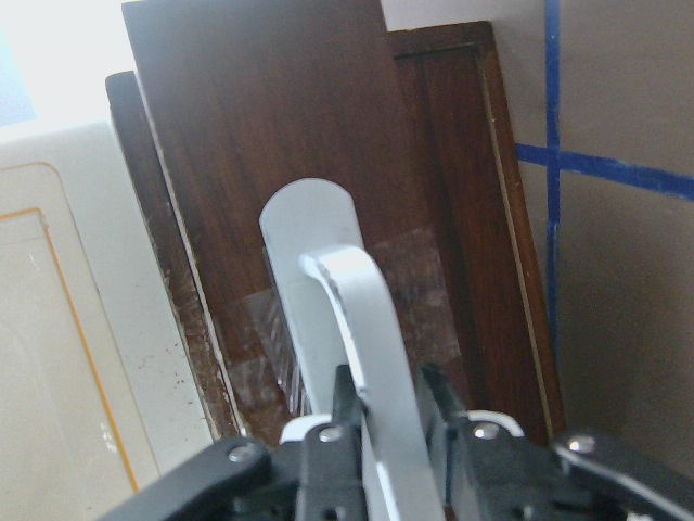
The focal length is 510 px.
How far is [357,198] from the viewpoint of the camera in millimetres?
168

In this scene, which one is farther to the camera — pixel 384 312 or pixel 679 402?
pixel 679 402

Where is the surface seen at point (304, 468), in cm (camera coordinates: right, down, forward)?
(-1.0, 3.9, 9.4)

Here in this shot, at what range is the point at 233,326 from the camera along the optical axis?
16.5cm

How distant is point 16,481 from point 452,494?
236 mm

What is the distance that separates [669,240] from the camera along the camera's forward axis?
0.21 m

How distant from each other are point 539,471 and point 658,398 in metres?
0.19

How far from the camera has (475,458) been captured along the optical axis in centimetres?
9.8

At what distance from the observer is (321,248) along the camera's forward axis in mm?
161

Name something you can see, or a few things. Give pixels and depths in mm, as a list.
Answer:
- white bar handle [369, 315]: 133 mm

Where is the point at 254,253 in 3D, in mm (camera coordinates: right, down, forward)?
(-32, -2, 163)

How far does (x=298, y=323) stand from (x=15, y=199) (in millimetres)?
166

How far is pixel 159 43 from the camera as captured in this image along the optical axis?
0.15 metres

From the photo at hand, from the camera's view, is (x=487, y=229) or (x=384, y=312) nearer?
(x=384, y=312)

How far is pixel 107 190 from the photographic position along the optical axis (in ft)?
0.81

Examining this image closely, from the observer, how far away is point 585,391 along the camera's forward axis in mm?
295

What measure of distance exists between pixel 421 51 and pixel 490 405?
206 millimetres

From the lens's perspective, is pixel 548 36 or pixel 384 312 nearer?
pixel 384 312
